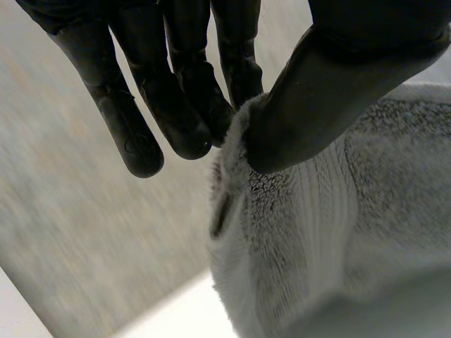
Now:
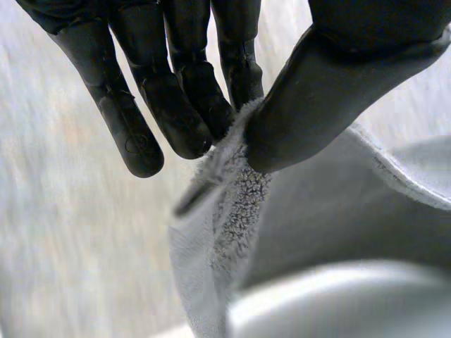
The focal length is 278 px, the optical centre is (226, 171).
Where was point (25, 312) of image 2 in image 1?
[56, 307]
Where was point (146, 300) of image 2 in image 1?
[148, 276]
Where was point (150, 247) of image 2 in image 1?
[140, 235]
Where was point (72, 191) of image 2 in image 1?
[64, 207]
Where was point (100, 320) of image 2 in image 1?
[116, 299]
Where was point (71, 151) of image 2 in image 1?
[53, 176]
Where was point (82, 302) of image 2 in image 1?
[98, 290]
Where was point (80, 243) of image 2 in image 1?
[83, 246]
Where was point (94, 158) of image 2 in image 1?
[74, 177]
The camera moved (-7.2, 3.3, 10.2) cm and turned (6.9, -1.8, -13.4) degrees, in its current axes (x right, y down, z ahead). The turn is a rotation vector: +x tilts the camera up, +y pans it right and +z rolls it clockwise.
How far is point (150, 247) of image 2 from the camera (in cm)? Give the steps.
Same point in image 1: (140, 235)
Lens distortion: small
Corrected for the turn = (140, 235) rotated by (-6.9, 1.8, 13.4) degrees = (130, 249)
Disparity in x = 130 − 150 = -20 px
Pixels from centre = 130 − 226 = -96 px
Depth = (focal length × move right − pixels from centre × move ahead) ÷ disparity = (278 × (-7.2) − (-96) × 10.2) ÷ (-20) = (-2001.6 − (-979.2)) ÷ (-20) = -1022.4 ÷ (-20) = 51.1 cm
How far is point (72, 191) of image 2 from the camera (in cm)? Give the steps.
Same point in image 1: (64, 207)
Lens distortion: small
Corrected for the turn = (64, 207) rotated by (-6.9, 1.8, 13.4) degrees = (65, 203)
Disparity in y = 203 − 191 = 12 px
Pixels from centre = 203 − 171 = 32 px
Depth = (focal length × move down − pixels from centre × move ahead) ÷ disparity = (278 × 3.3 − 32 × 10.2) ÷ 12 = (917.4 − 326.4) ÷ 12 = 591 ÷ 12 = 49.2 cm
